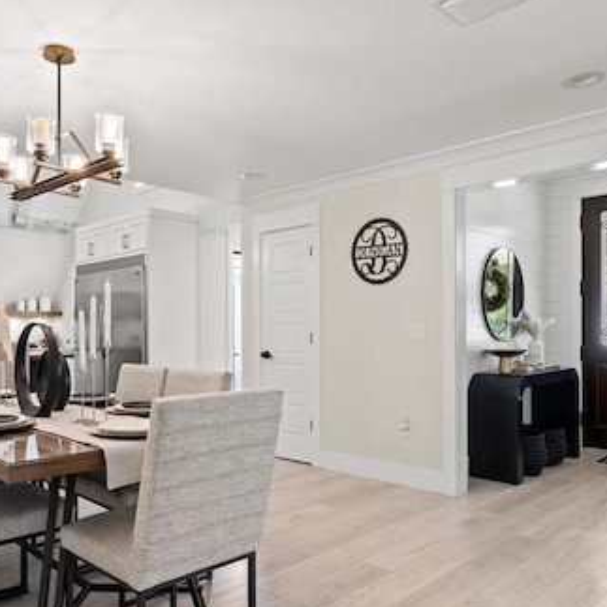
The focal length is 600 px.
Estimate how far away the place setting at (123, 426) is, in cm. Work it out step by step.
Endpoints: (91, 427), (149, 430)
True size ~ 20.8 cm
Apparent size = sqrt((149 - 91)**2 + (430 - 427)**2) = 58 px
Distance = focal length * true size / apparent size = 600 * 20.8 / 58 = 215.2 cm
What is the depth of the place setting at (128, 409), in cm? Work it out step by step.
Endpoints: (109, 408), (151, 408)
True size ~ 18.5 cm
Apparent size = 151 - 109 = 42 px
Distance = focal length * true size / apparent size = 600 * 18.5 / 42 = 264.3 cm
